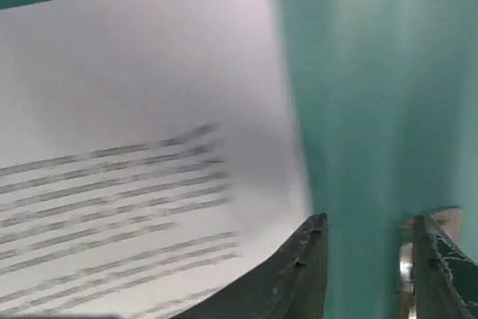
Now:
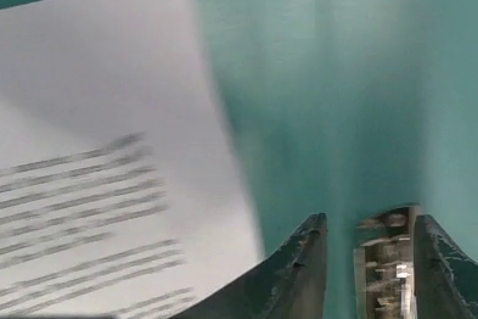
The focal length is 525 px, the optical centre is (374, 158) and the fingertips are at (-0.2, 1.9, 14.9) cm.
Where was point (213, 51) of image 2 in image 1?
[290, 44]
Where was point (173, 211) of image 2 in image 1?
[236, 204]
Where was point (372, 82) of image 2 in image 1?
[424, 84]
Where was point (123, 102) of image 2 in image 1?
[198, 93]
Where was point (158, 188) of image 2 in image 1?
[226, 180]
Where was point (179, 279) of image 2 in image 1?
[234, 272]
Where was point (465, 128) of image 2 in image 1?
out of view
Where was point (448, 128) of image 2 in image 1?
out of view
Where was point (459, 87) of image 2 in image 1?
out of view
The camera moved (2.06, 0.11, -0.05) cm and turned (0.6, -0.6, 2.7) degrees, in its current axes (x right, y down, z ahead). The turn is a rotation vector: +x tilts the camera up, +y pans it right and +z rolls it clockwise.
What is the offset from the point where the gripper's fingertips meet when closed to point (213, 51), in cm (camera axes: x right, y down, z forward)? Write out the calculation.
In image 1: (290, 44)
Lens distortion: small
Without the rotation = (290, 44) rotated by (-0.6, 0.6, -2.7) degrees = (291, 54)
Parallax in x = 291 − 213 = 78 px
Pixels from centre = 291 − 374 = -83 px
Depth = (focal length × move right − pixels from centre × move ahead) / parallax = (525 × 2.06 − (-83) × (-0.05)) / 78 = (1081.5 − 4.15) / 78 = 1077.35 / 78 = 13.8 cm
Right of the camera = (x − centre x) × depth / focal length = (213 − 374) × 13.8 / 525 = -4.2 cm
Down from the camera = (y − centre y) × depth / focal length = (51 − 158) × 13.8 / 525 = -2.8 cm
From the fingertips = (right, down, depth) − fingertips = (-4.2, -2.8, 13.8) − (-0.2, 1.9, 14.9) = (-4.0, -4.7, -1.1) cm
Between the fingers? no
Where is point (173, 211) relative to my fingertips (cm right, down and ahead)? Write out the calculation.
In image 1: (236, 204)
Lens distortion: small
Without the rotation = (236, 204) rotated by (-0.6, 0.6, -2.7) degrees = (244, 216)
Parallax in x = 244 − 173 = 71 px
Pixels from centre = 244 − 374 = -130 px
Depth = (focal length × move right − pixels from centre × move ahead) / parallax = (525 × 2.06 − (-130) × (-0.05)) / 71 = (1081.5 − 6.5) / 71 = 1075 / 71 = 15.1 cm
Right of the camera = (x − centre x) × depth / focal length = (173 − 374) × 15.1 / 525 = -5.8 cm
Down from the camera = (y − centre y) × depth / focal length = (211 − 158) × 15.1 / 525 = 1.5 cm
From the fingertips = (right, down, depth) − fingertips = (-5.8, 1.5, 15.1) − (-0.2, 1.9, 14.9) = (-5.6, -0.4, 0.2) cm
Between the fingers? no
